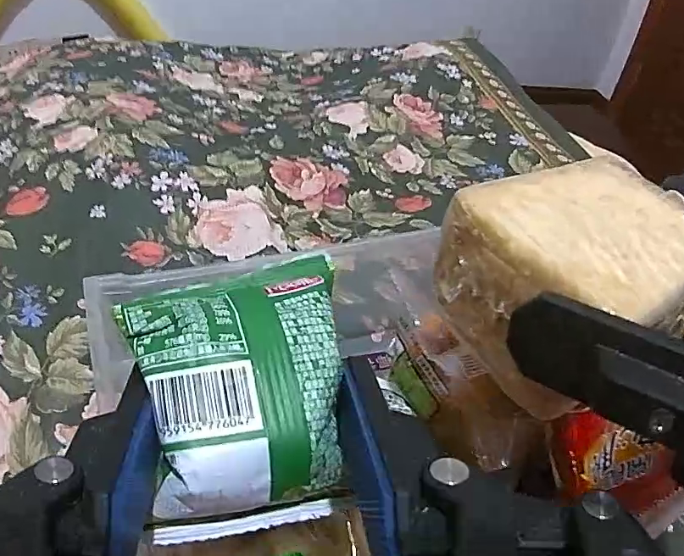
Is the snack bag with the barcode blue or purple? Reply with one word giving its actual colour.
Green
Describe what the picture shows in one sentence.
A green snack bag sits between dark gripper jaws over a clear plastic bin of packaged food, with a wrapped bread-like block to the right and a floral cloth behind.
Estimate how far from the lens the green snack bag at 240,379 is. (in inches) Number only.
4.0
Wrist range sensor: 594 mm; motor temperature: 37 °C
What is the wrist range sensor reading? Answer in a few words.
594 mm
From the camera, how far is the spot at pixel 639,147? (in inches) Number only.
75.2
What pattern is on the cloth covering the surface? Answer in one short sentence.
It has pink and red flowers with leaves and small blue and white blossoms on a dark background.
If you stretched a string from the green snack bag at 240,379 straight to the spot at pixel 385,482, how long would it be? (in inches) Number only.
1.4
